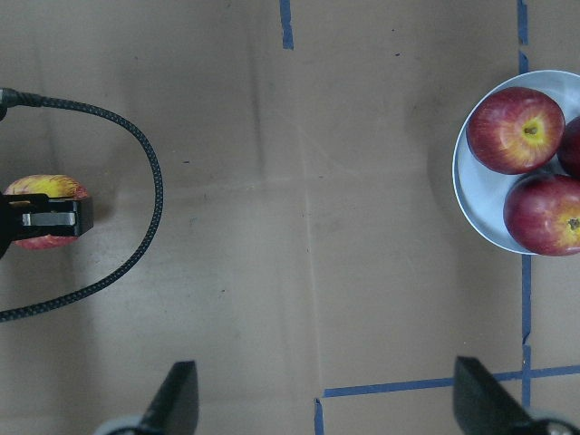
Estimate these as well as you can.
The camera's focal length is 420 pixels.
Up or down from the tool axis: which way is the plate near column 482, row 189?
Move the gripper up.
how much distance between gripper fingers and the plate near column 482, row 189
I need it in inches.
13.4 inches away.
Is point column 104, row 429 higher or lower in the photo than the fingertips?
Point column 104, row 429 is lower in the photo.
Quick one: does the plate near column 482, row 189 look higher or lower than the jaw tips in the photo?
The plate near column 482, row 189 is higher in the photo.
